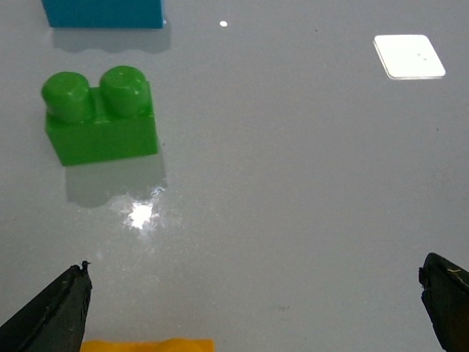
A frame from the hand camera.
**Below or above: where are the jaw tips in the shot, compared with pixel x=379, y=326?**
Above

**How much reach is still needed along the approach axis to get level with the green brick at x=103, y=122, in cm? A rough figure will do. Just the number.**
14

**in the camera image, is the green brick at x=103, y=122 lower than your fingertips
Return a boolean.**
False

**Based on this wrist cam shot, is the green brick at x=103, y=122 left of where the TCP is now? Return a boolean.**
True

